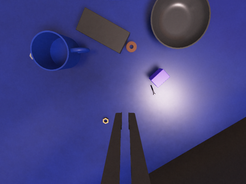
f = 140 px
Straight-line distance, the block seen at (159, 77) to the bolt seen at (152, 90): 2.2 inches.
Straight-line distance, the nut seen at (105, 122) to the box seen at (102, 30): 10.0 inches.
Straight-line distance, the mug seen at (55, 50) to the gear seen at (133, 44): 8.4 inches.
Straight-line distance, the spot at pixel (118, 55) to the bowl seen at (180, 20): 7.1 inches.
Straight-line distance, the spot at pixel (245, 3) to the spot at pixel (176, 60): 8.3 inches.
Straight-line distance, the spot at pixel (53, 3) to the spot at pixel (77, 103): 10.7 inches.
